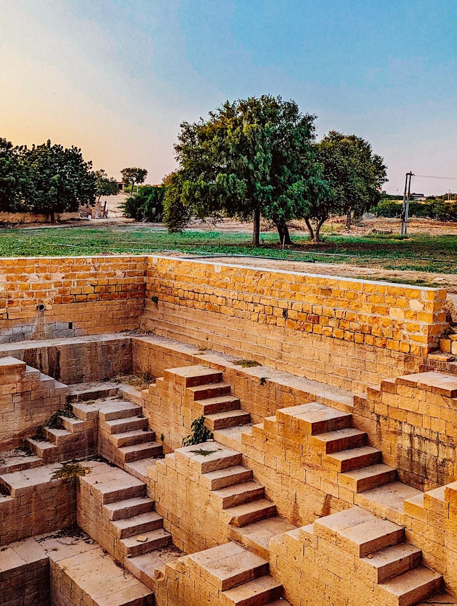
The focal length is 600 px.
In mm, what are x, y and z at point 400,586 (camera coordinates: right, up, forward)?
(1464, -2389, 5208)

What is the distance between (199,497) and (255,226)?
18602 millimetres

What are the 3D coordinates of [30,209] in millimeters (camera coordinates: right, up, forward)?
(-15222, 7283, 46427)

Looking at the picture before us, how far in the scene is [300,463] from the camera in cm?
699

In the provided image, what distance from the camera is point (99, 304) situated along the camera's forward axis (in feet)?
38.3

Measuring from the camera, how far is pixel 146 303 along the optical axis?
12.1 meters

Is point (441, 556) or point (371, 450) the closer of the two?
point (441, 556)

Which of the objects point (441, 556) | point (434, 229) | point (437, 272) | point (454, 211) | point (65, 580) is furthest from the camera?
point (454, 211)

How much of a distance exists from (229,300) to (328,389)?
2.70 m

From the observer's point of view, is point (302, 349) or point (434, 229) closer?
point (302, 349)

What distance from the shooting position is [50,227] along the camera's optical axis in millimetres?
38810

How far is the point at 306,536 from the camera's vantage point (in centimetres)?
593

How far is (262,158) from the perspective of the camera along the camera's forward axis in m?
22.7

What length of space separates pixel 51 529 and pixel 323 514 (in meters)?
4.47

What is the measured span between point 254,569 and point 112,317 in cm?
657

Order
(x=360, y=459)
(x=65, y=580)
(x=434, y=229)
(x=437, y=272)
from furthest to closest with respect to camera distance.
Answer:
(x=434, y=229)
(x=437, y=272)
(x=65, y=580)
(x=360, y=459)

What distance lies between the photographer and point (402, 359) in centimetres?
722

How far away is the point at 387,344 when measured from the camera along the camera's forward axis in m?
7.39

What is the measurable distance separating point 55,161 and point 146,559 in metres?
44.9

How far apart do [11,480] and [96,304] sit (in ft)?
12.1

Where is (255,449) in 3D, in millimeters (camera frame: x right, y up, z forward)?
(344, -1820, 7636)

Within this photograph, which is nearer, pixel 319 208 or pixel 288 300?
pixel 288 300

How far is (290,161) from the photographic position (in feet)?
78.1
